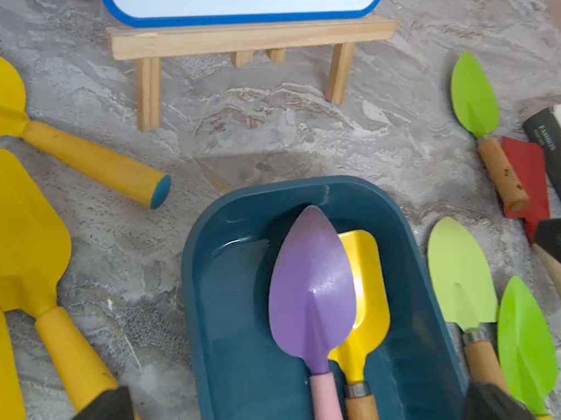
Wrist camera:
Operator: Depth of the spot at (284, 414) from the viewer?
Robot: 265 mm
Operator: How much distance lies between the spot at (473, 36) and the spot at (284, 414), point to point?
Robot: 493 mm
Operator: What's the length of the vector from the spot at (373, 317) to the spot at (532, 328)?
Robot: 184 mm
